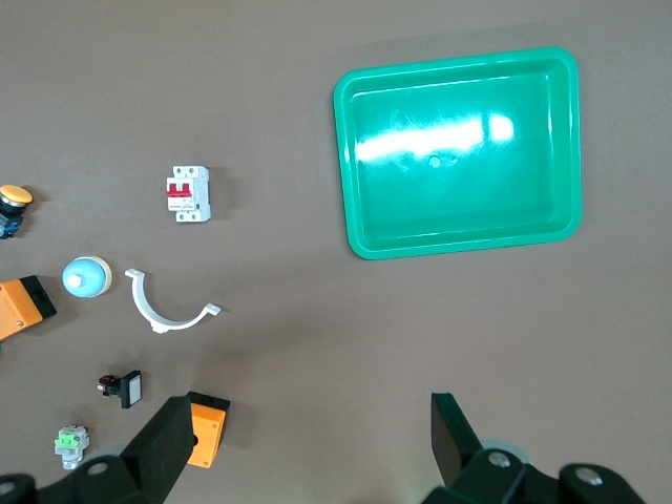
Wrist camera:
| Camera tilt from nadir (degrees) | 9 |
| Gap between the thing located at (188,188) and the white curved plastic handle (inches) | 4 |
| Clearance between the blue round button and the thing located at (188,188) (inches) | 6 |
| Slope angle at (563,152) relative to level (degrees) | 52 |
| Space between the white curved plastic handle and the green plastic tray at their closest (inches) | 9 |
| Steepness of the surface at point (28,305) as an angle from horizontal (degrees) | 85 |
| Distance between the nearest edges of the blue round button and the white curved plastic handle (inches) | 1 |
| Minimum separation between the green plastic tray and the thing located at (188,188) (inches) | 8 |
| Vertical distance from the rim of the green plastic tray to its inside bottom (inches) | 1 |
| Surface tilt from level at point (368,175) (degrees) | 0 |
